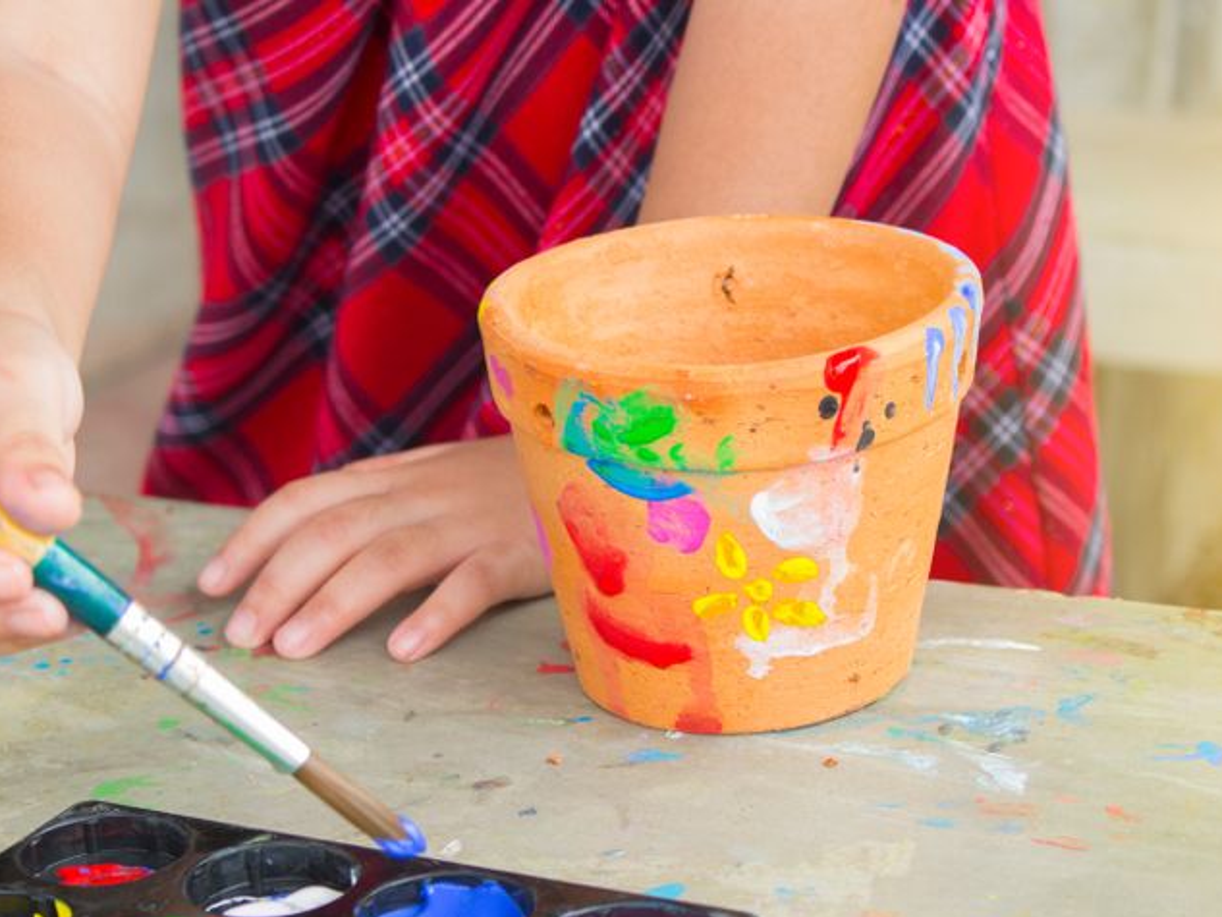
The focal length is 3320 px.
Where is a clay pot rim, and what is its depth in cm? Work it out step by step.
Position in the image: (711, 373)
Edge pixels: (487, 327), (977, 284)
Span in pixels = √((977 - 487)² + (327 - 284)²) = 492 px
Real span ≈ 11.0 cm
Distance = focal length × real span / span in pixels = 3320 × 11.0 / 492 = 74.2 cm
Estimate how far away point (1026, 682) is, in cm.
79.8
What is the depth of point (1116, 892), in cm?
69.8
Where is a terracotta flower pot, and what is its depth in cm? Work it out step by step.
Position in the image: (738, 456)
Edge pixels: (734, 730), (738, 217)
Span in pixels = √((738 - 734)² + (730 - 217)²) = 513 px
Real span ≈ 11.8 cm
Distance = focal length × real span / span in pixels = 3320 × 11.8 / 513 = 76.4 cm
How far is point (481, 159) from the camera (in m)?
0.98
